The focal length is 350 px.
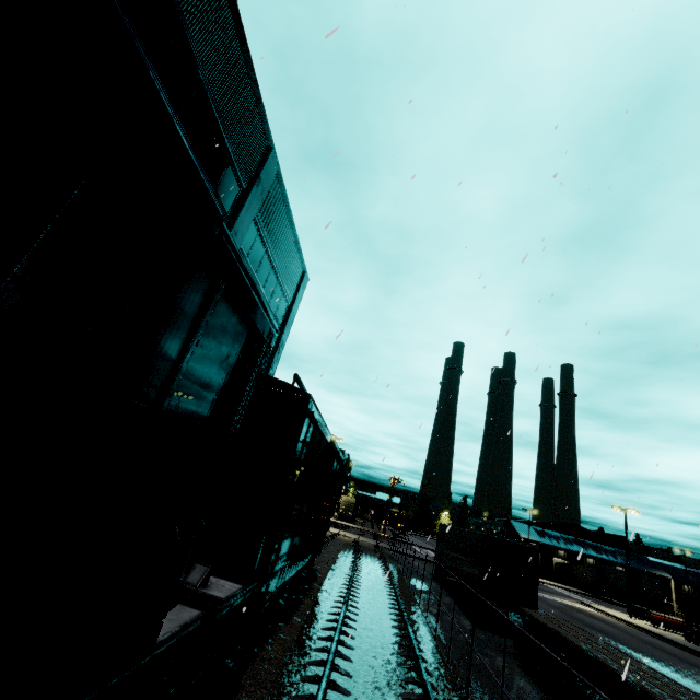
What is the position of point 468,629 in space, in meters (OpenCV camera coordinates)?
(5.20, 12.25, 15.34)

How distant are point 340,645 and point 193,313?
956 cm

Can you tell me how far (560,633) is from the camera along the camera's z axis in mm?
10883

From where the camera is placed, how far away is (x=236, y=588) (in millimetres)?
5590

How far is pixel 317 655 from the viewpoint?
7.75 meters

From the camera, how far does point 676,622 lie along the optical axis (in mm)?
33719

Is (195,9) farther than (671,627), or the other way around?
(671,627)

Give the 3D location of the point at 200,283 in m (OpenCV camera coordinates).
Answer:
(-1.21, -0.54, 2.85)

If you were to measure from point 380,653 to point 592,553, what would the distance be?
234 feet

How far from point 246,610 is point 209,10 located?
47.0 ft

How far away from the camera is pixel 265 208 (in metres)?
14.7

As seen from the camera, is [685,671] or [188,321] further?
[685,671]

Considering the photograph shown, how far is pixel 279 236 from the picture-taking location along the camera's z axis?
55.0 ft

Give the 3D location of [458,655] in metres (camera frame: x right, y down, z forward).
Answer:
(3.32, 9.33, 10.69)

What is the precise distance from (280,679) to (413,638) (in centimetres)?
495

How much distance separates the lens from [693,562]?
7100 cm

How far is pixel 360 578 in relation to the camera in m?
17.3

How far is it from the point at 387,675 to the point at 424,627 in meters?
5.45

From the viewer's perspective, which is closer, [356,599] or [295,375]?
[295,375]

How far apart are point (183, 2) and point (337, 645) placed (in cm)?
1588

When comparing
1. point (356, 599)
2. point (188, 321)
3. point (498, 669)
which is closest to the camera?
point (188, 321)

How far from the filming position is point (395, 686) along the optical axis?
7.36 m

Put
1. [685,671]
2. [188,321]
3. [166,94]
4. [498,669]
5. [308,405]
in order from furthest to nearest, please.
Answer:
[685,671], [498,669], [166,94], [308,405], [188,321]
